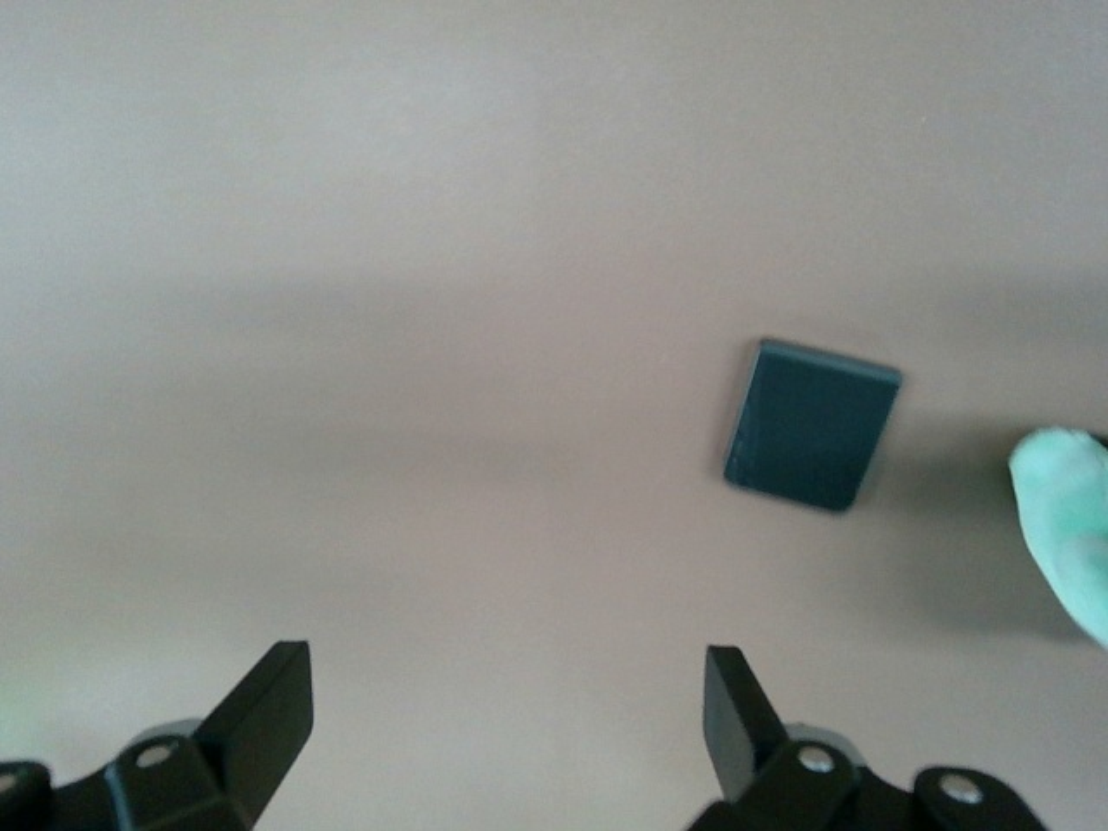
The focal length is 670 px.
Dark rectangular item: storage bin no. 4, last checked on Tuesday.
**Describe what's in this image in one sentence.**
A dark teal rectangular block sits on a plain light grey surface, with a mint-green object partly in view at the right edge and two black gripper fingers at the bottom.

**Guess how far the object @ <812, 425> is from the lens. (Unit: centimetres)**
36.1

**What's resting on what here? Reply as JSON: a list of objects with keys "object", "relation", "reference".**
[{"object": "dark teal block", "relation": "on", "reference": "light grey surface"}]

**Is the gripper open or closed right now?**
Open

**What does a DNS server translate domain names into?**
IP addresses

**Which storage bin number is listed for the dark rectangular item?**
Bin 4

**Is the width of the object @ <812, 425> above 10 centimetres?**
No

